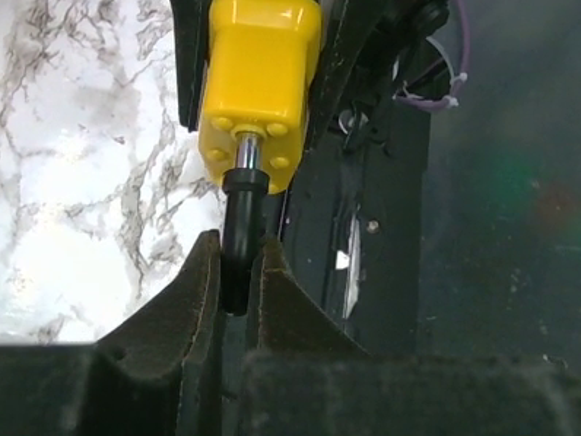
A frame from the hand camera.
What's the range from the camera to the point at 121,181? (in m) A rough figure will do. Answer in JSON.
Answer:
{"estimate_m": 0.44}
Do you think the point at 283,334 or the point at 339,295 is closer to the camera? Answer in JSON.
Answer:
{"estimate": "point at 283,334"}
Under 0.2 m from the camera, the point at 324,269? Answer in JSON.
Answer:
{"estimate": false}
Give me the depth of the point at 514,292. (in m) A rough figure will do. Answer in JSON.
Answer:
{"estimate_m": 0.52}
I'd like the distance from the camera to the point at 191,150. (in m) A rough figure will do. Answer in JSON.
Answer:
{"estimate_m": 0.47}
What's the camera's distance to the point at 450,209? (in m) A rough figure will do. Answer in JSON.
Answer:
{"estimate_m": 0.53}
